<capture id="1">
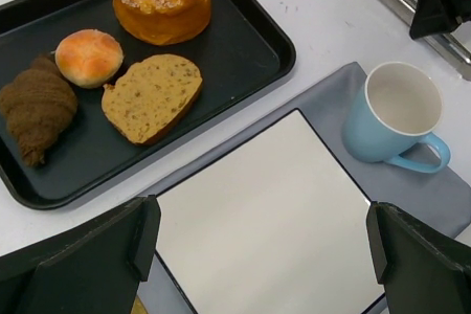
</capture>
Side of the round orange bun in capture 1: left.
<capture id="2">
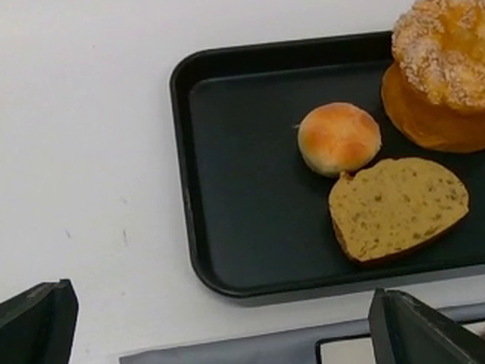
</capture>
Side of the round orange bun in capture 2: right.
